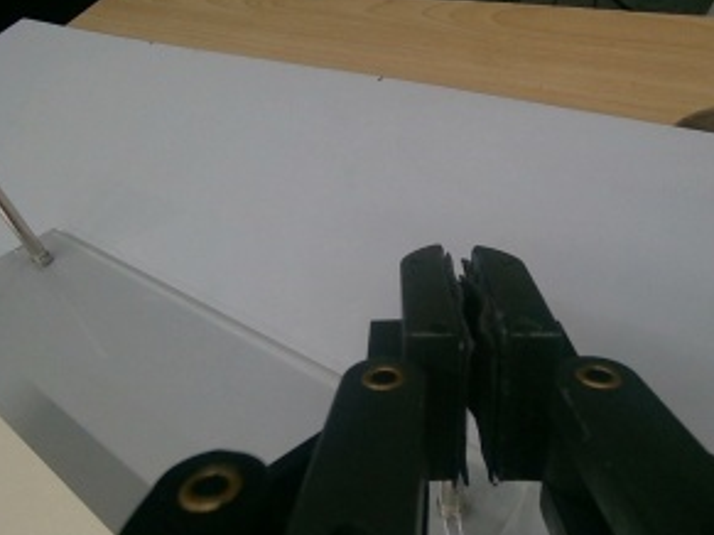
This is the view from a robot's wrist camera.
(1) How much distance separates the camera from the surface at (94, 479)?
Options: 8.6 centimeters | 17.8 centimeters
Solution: 17.8 centimeters
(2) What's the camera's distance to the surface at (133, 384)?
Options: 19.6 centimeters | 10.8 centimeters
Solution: 19.6 centimeters
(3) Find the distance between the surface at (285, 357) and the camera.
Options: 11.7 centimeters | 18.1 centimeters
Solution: 18.1 centimeters
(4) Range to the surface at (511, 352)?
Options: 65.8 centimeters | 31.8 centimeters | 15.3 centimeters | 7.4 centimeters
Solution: 7.4 centimeters
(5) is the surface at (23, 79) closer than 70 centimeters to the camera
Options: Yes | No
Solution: Yes
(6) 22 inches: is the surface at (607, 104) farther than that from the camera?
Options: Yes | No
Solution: No
